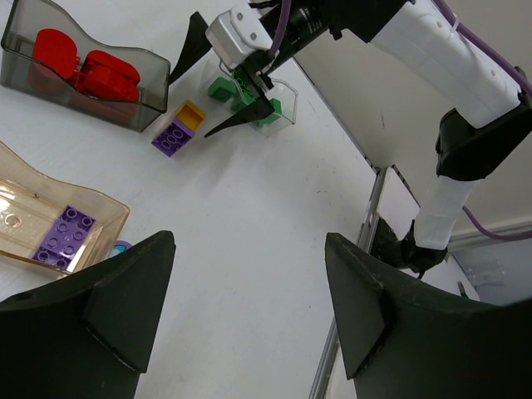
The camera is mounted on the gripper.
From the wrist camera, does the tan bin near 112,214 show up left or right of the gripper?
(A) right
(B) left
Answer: B
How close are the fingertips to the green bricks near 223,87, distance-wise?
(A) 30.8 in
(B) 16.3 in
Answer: B
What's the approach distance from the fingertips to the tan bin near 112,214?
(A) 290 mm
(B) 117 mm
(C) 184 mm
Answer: B
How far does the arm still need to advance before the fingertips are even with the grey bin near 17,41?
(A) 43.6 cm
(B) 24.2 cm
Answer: B
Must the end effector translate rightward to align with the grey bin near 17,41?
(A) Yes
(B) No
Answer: B
